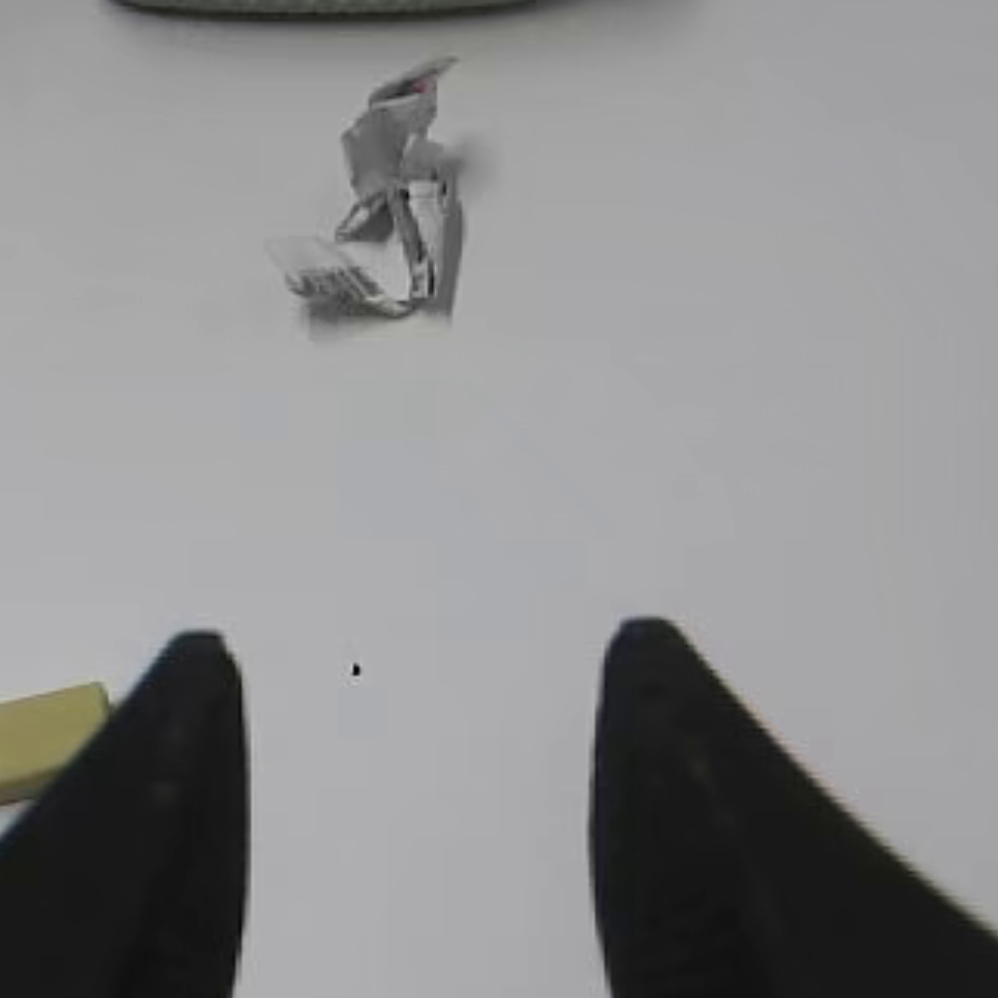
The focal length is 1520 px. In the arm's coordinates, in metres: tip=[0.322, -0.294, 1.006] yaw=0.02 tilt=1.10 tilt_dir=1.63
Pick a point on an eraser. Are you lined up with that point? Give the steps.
Eraser: at (26, 739)
Spot straight below the gripper: below the picture
Offset right in the picture ≈ -0.106 m
Offset up in the picture ≈ 0.112 m
Picture right, in the arm's axes = (cos(yaw), sin(yaw)) = (cos(0.02), sin(0.02)) = (1.000, 0.020)
Picture up, in the arm's axes = (-sin(yaw), cos(yaw)) = (-0.020, 1.000)
Move = offset right × picture right + offset up × picture up = -0.106 × (1.000, 0.020) + 0.112 × (-0.020, 1.000) = (-0.108, 0.110) m
Target = tip + move = (0.322, -0.294) + (-0.108, 0.110) = (0.214, -0.184) m
Length of the move = √((-0.108)² + 0.110²) = 0.154 m
Lined up (within 0.02 m)? 0.154 ≥ 0.02, so no
